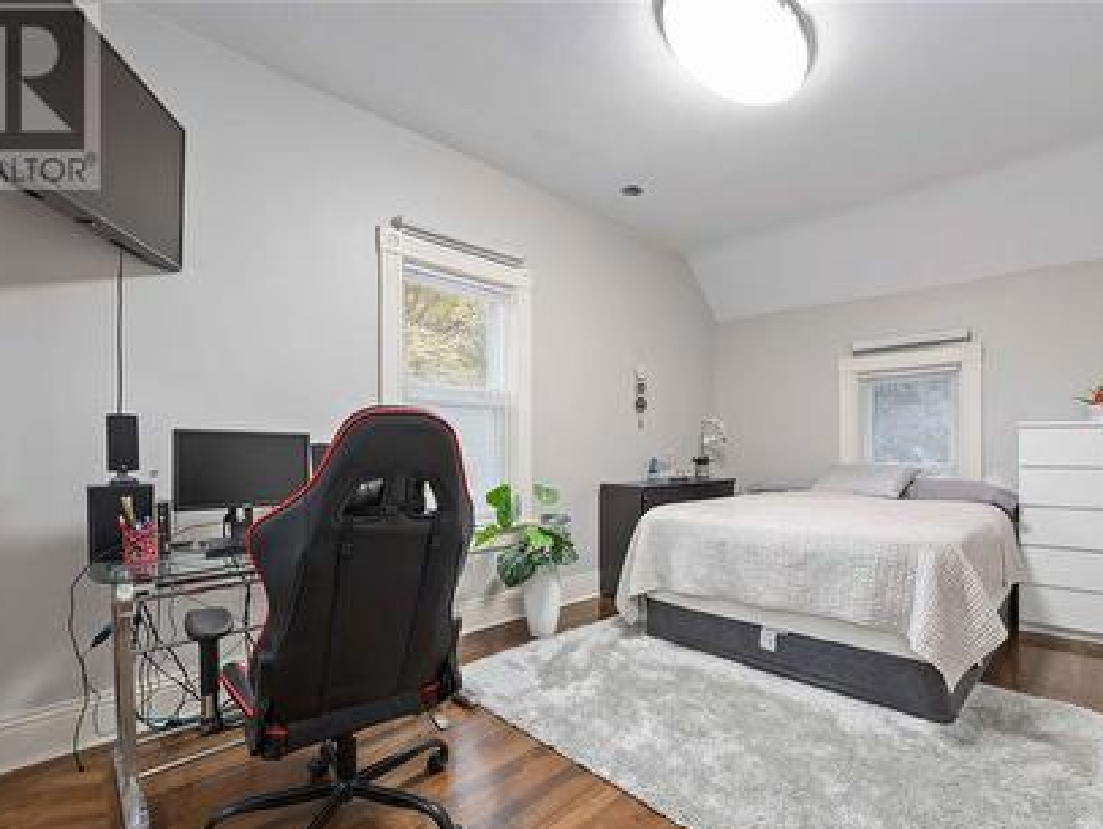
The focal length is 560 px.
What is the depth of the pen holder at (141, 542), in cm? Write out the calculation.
Edges: (139, 520), (139, 566)
Physical size ≈ 14.1 cm
Size in the image = 566 − 520 = 46 px
Depth = focal length × physical size / size in the image = 560 × 14.1 / 46 = 171.7 cm
